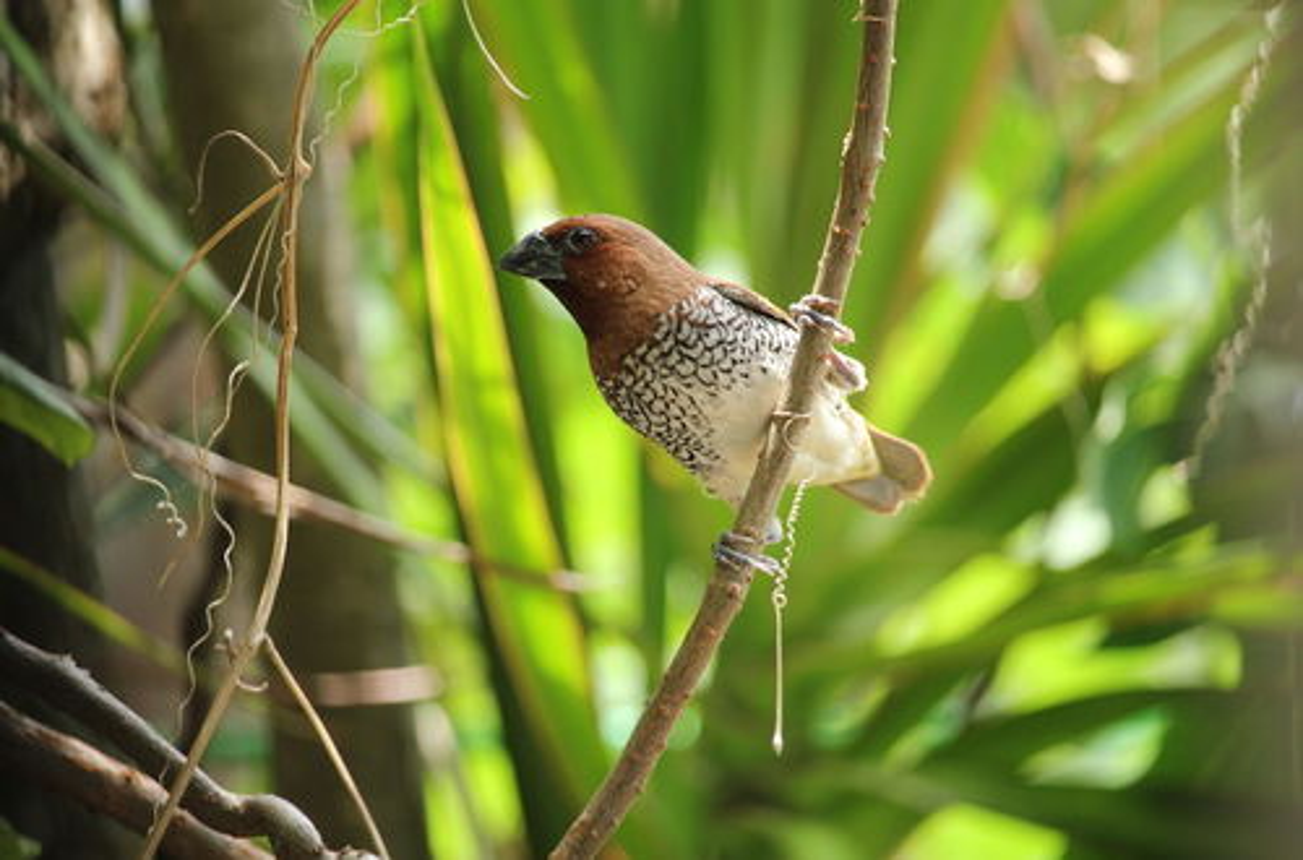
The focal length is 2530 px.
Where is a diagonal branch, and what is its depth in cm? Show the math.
Position in the image: (303, 496)
Edge pixels: (63, 392), (579, 590)
Size in the image = √((579 − 63)² + (590 − 392)²) = 553 px
Actual size ≈ 13.3 cm
Distance = focal length × actual size ÷ size in the image = 2530 × 13.3 ÷ 553 = 60.8 cm
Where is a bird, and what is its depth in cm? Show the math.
Position in the image: (712, 360)
Edge pixels: (525, 235), (916, 496)
Size in the image = √((916 − 525)² + (496 − 235)²) = 470 px
Actual size ≈ 9.9 cm
Distance = focal length × actual size ÷ size in the image = 2530 × 9.9 ÷ 470 = 53.3 cm
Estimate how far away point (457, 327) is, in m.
0.581
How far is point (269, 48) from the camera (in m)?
0.660
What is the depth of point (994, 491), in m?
0.776
